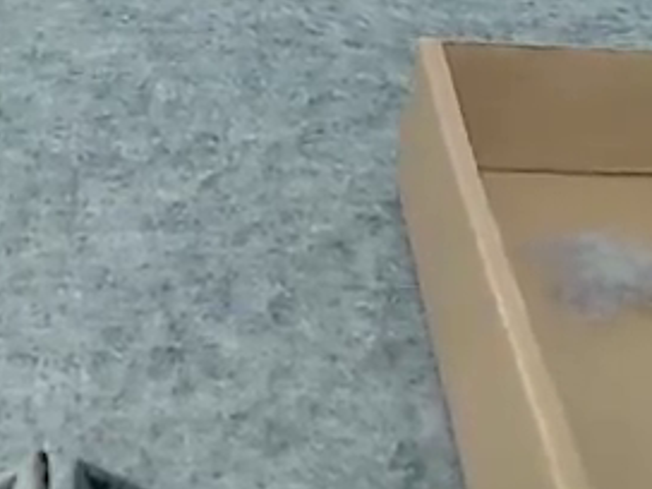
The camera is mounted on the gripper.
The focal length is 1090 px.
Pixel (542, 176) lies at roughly 31.3 cm from the camera.
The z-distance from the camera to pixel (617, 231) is 29.6 cm.
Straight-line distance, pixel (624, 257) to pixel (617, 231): 1.1 cm.
